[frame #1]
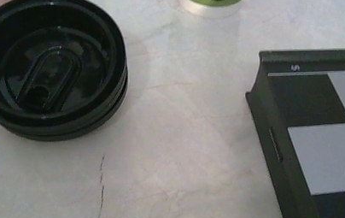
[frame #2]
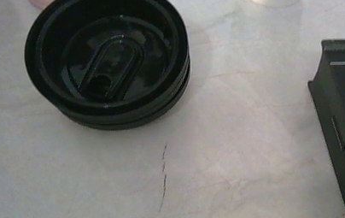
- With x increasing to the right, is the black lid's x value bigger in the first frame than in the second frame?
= no
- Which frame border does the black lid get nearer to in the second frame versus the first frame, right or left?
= right
